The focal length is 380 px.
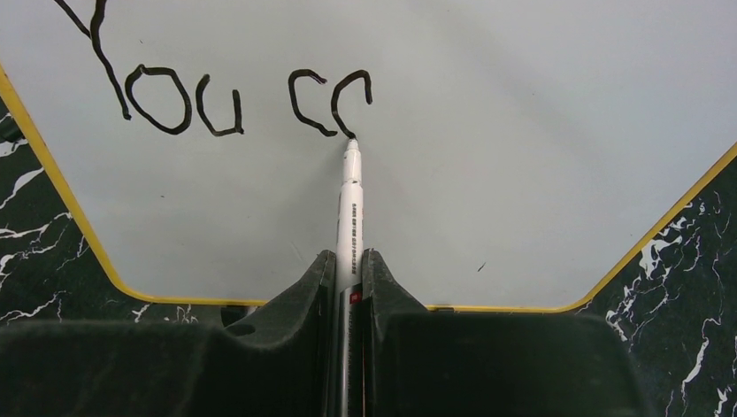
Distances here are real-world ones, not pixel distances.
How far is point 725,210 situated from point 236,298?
0.474 meters

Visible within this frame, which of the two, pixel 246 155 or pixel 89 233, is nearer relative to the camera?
pixel 246 155

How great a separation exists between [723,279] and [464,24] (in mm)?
412

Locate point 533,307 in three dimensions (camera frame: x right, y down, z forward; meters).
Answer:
(0.125, 0.075, 0.289)

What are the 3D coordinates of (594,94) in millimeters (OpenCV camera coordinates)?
(101, -51, 171)

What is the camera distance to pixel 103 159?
0.183m

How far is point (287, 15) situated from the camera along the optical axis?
14.3 centimetres

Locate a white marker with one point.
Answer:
(349,210)

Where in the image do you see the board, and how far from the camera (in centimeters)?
[525, 157], 19.2 centimeters

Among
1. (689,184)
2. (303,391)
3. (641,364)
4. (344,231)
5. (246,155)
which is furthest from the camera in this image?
(641,364)

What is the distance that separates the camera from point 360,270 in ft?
0.442

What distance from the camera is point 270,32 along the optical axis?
14.7 centimetres

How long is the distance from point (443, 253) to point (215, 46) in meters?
0.167

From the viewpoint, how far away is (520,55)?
157 mm

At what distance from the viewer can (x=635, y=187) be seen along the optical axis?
0.695ft

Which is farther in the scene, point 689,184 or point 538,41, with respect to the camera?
point 689,184

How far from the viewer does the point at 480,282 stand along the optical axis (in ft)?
0.861

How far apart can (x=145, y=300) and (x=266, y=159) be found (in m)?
0.160

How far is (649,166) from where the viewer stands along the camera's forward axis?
0.202m
